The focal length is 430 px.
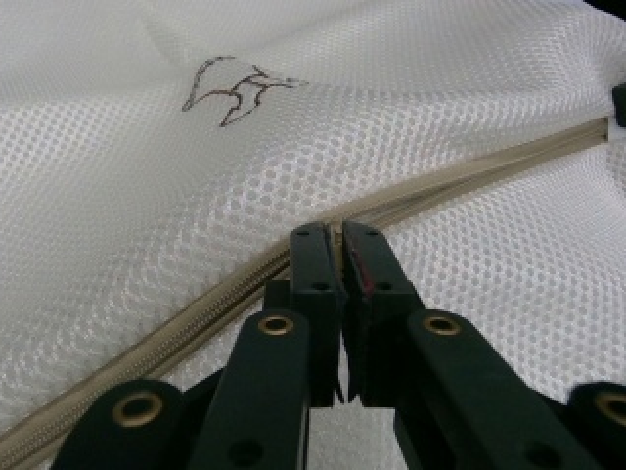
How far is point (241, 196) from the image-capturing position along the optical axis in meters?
0.116

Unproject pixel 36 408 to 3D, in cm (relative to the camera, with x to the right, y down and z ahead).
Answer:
(-7.1, 4.5, 10.5)

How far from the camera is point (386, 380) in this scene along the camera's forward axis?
7.8 centimetres

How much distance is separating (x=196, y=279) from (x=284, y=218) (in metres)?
0.031

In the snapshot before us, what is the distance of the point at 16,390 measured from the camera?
10.4 centimetres

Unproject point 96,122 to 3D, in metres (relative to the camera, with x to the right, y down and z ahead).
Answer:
(-0.109, -0.057, 0.208)

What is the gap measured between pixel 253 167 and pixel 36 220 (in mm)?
134

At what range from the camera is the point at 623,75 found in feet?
0.648

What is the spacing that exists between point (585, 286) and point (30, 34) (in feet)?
1.041

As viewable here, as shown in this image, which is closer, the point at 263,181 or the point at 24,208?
the point at 263,181

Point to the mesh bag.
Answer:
[73, 196]

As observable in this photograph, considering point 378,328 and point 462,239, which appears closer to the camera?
point 378,328

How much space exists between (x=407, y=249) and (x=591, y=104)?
0.379 ft

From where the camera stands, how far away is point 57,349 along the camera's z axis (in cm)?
10.5

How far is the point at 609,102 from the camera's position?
0.197m

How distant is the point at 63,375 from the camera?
0.345 ft

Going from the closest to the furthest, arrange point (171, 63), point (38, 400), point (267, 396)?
point (267, 396) < point (38, 400) < point (171, 63)

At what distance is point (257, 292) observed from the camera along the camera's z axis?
0.129m
